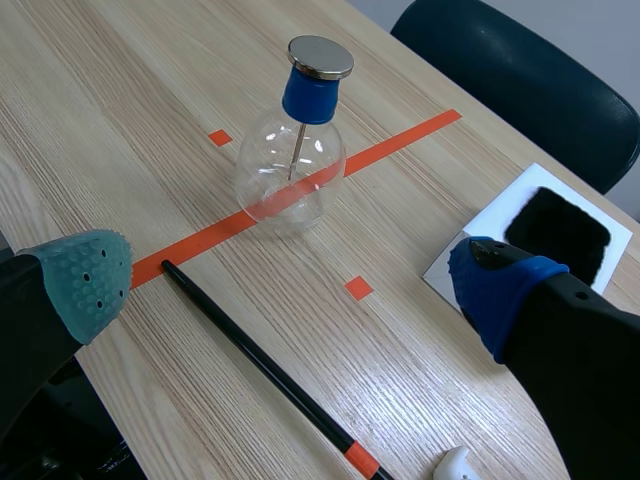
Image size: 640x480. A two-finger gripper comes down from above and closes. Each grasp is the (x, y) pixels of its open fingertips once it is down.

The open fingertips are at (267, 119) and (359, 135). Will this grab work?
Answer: No

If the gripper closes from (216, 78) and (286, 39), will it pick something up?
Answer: No

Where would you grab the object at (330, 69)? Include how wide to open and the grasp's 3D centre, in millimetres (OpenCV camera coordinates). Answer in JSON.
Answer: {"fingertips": [[250, 77], [367, 118]], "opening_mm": 89, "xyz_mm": [-12, -101, 282]}

